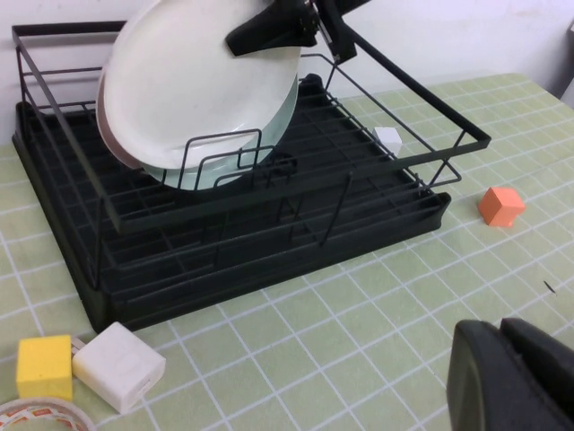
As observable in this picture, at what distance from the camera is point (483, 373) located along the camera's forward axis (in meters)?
0.088

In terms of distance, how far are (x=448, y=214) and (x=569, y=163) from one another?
1.033ft

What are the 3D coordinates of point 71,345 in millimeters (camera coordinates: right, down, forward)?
(-162, 93, 416)

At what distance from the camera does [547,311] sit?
61.1 centimetres

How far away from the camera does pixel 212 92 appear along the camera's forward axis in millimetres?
543

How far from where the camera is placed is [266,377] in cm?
47.4

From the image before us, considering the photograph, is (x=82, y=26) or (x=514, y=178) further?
(x=514, y=178)

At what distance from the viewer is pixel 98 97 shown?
49.7 cm

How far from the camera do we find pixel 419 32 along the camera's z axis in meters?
0.886

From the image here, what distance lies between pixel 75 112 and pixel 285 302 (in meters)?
0.350

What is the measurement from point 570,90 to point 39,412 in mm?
1293

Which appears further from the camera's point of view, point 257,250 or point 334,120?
point 334,120

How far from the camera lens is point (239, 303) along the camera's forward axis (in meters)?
0.528

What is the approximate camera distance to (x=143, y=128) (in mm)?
523

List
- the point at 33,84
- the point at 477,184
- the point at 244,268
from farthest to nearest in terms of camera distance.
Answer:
the point at 477,184 > the point at 33,84 > the point at 244,268

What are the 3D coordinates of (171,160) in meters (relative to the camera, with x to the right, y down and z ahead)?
(-0.113, -0.063, 0.547)

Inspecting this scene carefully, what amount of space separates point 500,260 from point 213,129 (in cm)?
37.6

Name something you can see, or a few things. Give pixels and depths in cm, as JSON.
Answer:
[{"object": "pink plate", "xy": [105, 127], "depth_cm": 51.2}]
